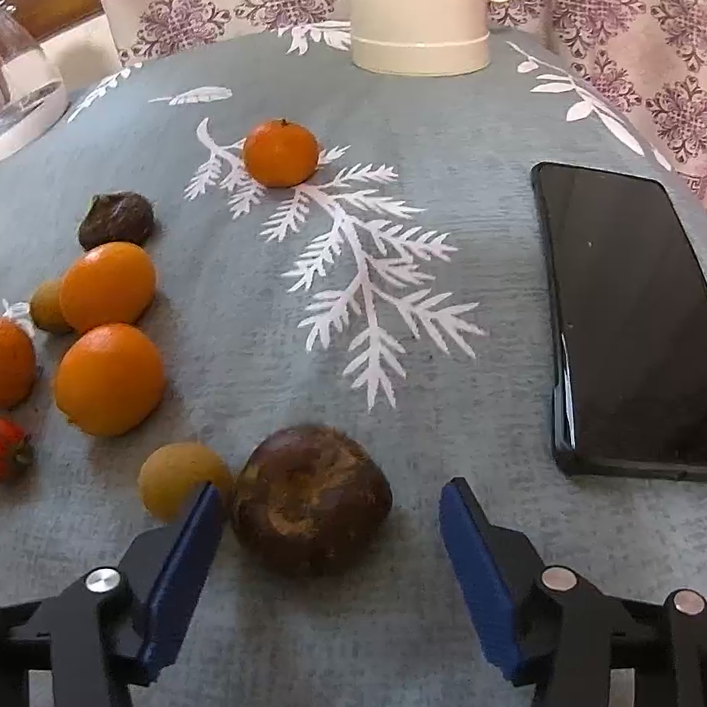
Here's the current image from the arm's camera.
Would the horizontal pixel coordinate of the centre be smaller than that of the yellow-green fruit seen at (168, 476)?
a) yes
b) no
b
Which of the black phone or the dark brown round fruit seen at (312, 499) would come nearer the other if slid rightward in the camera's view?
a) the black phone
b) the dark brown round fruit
b
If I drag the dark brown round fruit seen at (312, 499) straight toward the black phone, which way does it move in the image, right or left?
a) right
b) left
a
